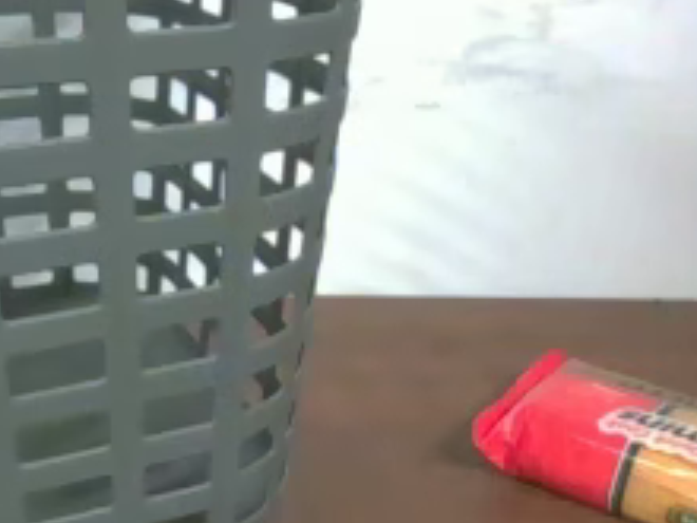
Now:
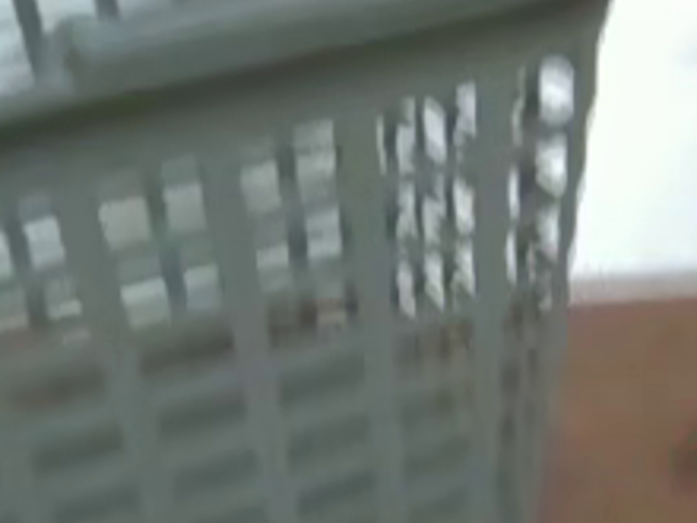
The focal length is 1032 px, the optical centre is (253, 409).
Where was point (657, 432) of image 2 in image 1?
[424, 420]
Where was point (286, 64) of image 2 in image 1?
out of view
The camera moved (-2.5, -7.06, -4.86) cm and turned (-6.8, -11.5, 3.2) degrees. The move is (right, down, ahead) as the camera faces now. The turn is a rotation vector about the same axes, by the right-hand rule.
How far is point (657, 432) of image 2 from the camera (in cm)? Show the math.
Match in image 1: (424, 420)
Lens distortion: small
With the camera's turn undone = (424, 420) rotated by (6.8, 11.5, -3.2) degrees = (646, 278)
Parallax in y = 278 - 432 = -154 px
Pixels from centre = 278 - 409 = -131 px
Depth = (focal length * move down - pixels from centre * move ahead) / parallax = (1032 * (-7.06) - (-131) * (-4.86)) / (-154) = (-7285.92 - 636.66) / (-154) = -7922.58 / (-154) = 51.4 cm
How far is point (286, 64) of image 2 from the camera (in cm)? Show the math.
Match in image 1: out of view, so can't triangulate
Depth ~ 22.8 cm
